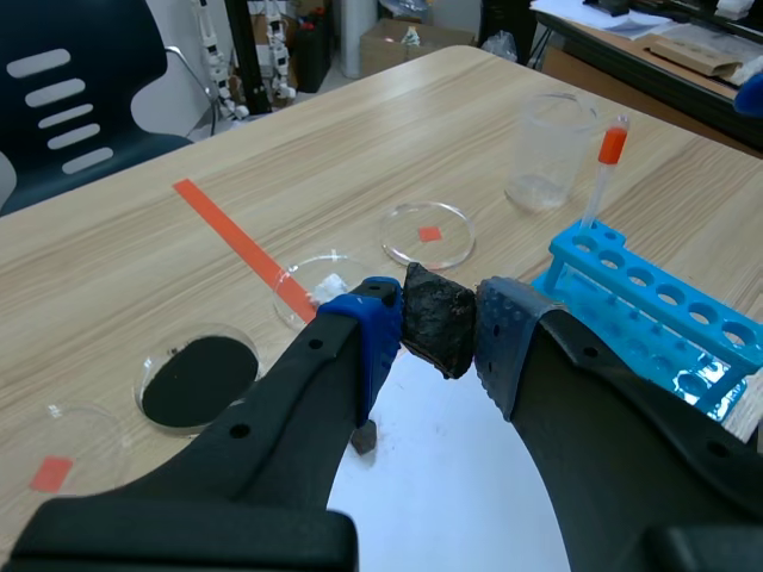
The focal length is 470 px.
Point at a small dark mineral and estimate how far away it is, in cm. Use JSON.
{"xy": [438, 306], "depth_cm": 14.0}
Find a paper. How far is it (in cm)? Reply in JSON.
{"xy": [448, 497], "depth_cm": 28.5}
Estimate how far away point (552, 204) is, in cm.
47.4
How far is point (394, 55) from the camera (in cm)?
208.0
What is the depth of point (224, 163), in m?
0.523
